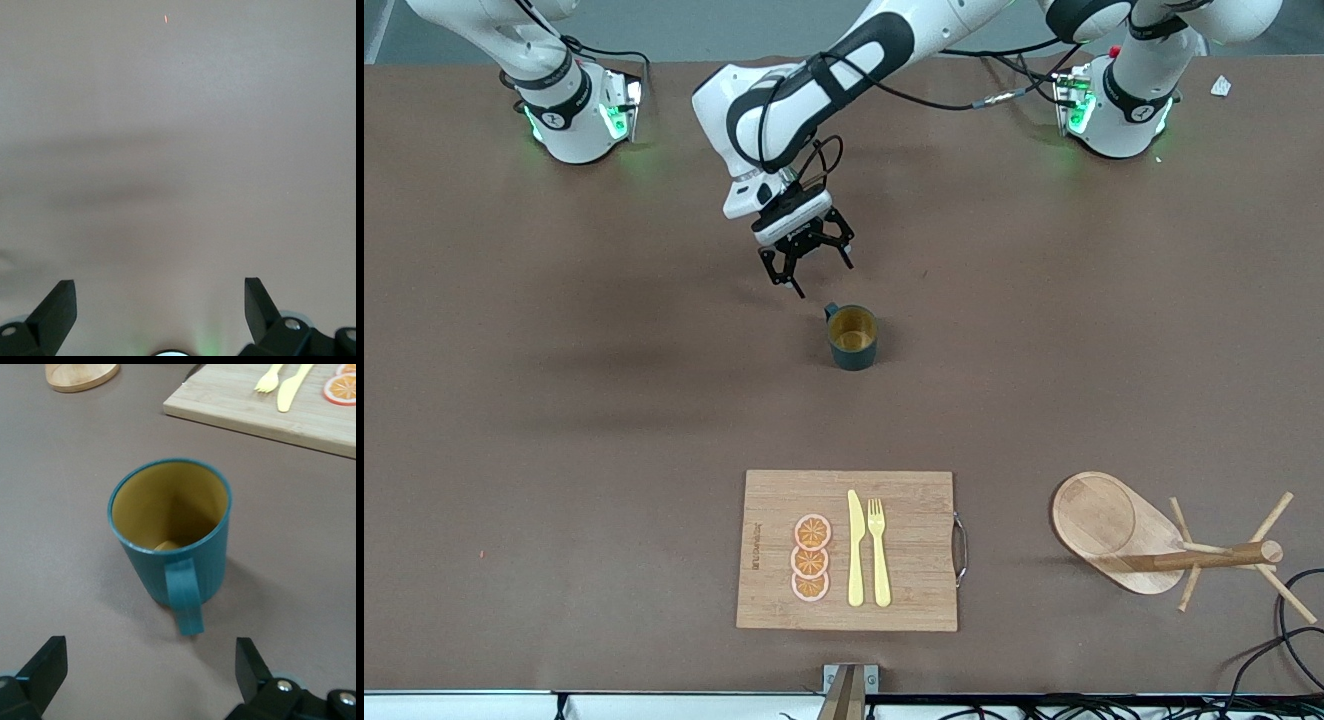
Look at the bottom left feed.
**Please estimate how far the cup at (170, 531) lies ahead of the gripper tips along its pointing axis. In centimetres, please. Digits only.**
10.8

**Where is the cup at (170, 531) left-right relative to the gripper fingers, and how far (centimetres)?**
1.1 to the right

